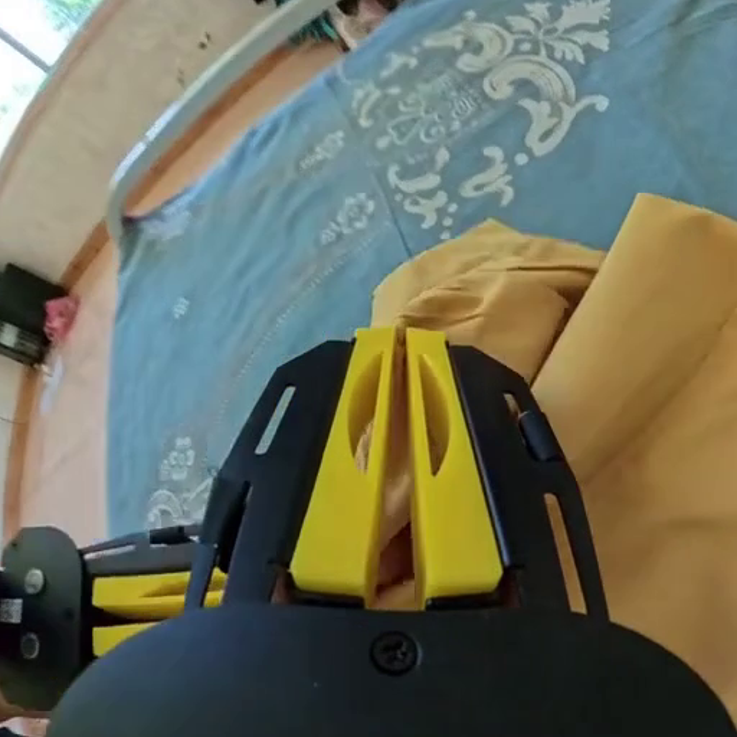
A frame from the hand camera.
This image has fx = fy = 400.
Camera-to-pixel x=716, y=226 range?
Options: 24.4 centimetres | 14.4 centimetres
14.4 centimetres
Camera-to-pixel x=655, y=136 range?
Options: 20.4 centimetres | 11.8 centimetres
20.4 centimetres
Camera-to-pixel x=189, y=317 range?
Options: 31.1 centimetres | 44.0 centimetres | 21.9 centimetres | 15.5 centimetres
44.0 centimetres
Camera-to-pixel x=645, y=579 range?
Options: 13.9 centimetres | 21.0 centimetres | 31.7 centimetres
13.9 centimetres
Camera-to-pixel x=254, y=17 range?
Options: 63.8 centimetres | 190.5 centimetres | 110.2 centimetres
190.5 centimetres
Camera-to-pixel x=586, y=3 range?
Options: 26.0 centimetres | 43.6 centimetres
26.0 centimetres
Straight-line distance, pixel x=716, y=226 to pixel x=645, y=579?
Options: 17.0 centimetres | 8.9 centimetres
17.0 centimetres
So how far is pixel x=254, y=17 from pixel x=189, y=317?
Options: 511.7 centimetres | 262.9 centimetres
262.9 centimetres
